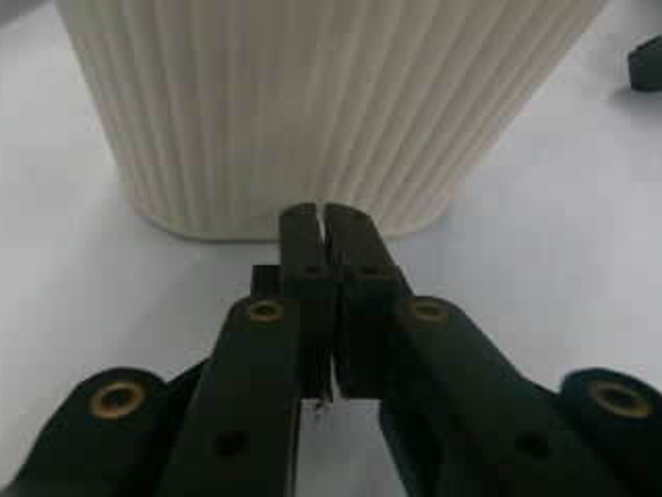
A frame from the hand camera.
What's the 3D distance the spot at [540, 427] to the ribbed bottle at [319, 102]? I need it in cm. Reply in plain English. The distance is about 5.8cm.
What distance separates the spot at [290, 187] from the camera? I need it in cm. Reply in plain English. About 9.6cm.
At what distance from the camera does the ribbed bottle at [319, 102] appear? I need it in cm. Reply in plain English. It's about 7.8cm away.
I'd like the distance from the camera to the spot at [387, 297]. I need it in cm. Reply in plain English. Maybe 7.8cm.
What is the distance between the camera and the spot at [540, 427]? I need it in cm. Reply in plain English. The depth is 5.3cm.
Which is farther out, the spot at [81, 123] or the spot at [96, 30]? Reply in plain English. It would be the spot at [81, 123].
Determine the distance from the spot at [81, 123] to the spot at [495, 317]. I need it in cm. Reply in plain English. About 13.3cm.
